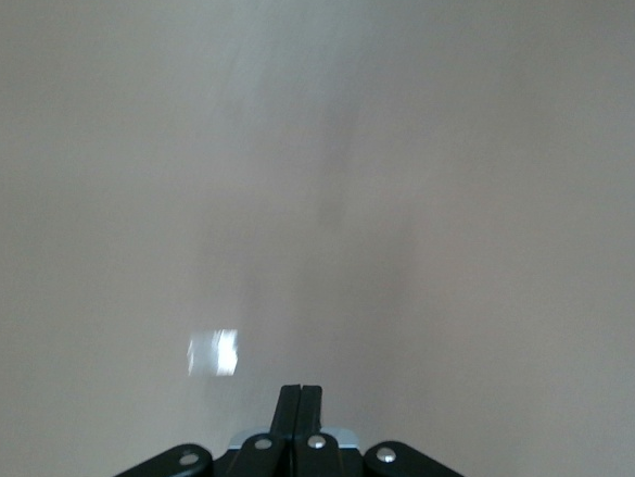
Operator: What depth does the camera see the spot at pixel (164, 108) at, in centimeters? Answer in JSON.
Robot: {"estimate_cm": 24.7}
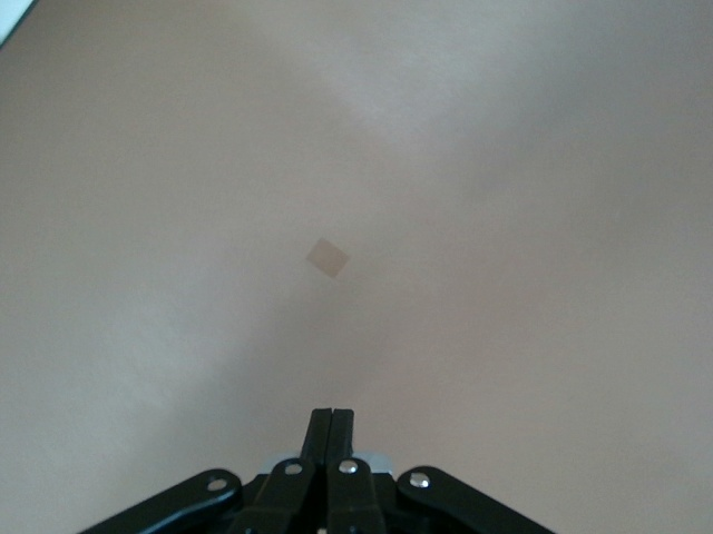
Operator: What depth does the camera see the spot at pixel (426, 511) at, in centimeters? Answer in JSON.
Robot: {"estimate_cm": 10.0}
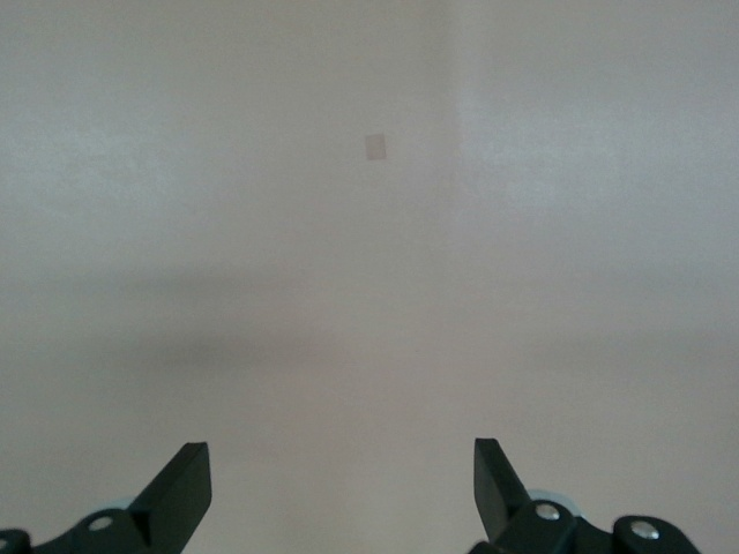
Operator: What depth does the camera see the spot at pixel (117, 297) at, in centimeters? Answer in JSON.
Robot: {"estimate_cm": 56.7}
